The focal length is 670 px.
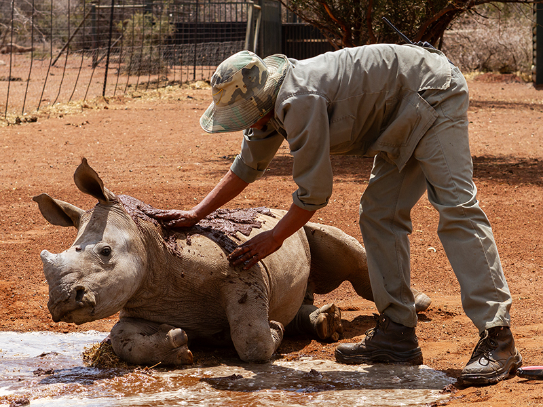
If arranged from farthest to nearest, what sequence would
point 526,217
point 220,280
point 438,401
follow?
point 526,217
point 220,280
point 438,401

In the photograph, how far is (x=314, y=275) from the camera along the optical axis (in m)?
5.06

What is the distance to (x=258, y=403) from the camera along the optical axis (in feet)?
10.9

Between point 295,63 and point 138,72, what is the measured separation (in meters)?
18.2

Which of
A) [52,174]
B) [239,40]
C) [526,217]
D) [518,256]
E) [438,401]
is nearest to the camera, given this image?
[438,401]

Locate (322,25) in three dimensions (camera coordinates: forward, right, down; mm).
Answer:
(11445, 860, -3029)

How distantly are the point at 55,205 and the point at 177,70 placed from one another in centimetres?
2099

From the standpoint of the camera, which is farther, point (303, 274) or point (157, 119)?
point (157, 119)

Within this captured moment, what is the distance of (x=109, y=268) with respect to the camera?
3627 millimetres

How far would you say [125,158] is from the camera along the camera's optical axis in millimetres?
10891

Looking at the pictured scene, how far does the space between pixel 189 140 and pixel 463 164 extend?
9523 millimetres

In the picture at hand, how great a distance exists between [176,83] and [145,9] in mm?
4106

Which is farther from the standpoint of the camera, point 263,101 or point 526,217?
point 526,217

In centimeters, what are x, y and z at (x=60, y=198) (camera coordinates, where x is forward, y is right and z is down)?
(820, -257, -6)

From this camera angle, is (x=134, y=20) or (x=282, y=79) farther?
(x=134, y=20)

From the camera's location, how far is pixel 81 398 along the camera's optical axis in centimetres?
342

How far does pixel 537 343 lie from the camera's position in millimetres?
3969

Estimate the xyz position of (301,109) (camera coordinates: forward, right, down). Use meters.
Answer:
(3.44, 0.15, -0.48)

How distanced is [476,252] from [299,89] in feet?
4.11

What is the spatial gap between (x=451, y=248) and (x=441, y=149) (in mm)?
532

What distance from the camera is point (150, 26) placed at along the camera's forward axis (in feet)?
80.8

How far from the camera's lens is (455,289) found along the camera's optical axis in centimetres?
565

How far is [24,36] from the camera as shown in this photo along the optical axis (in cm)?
2728
